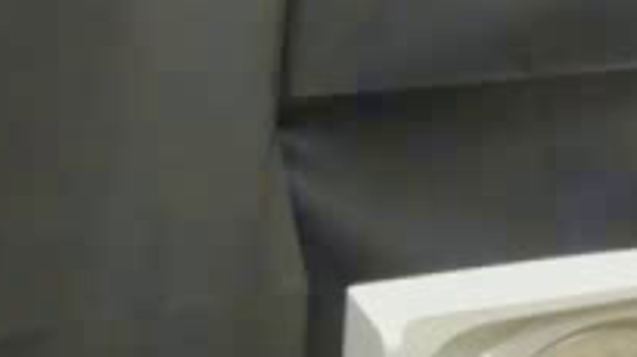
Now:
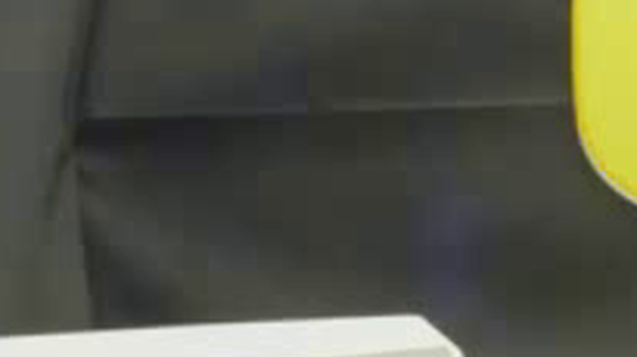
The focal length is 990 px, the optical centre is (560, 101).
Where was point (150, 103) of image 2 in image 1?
[359, 78]
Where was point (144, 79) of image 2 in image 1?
[350, 54]
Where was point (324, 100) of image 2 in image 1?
[539, 66]
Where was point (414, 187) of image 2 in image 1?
out of view
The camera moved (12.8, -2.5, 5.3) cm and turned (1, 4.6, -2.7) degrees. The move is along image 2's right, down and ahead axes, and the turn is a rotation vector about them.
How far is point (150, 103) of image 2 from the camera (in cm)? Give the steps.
Same point in image 1: (359, 78)
Lens distortion: too large to triangulate
Depth ≈ 99.6 cm
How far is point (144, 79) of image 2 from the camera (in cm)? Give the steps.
Same point in image 1: (350, 54)
Lens distortion: too large to triangulate
Depth ≈ 100.4 cm
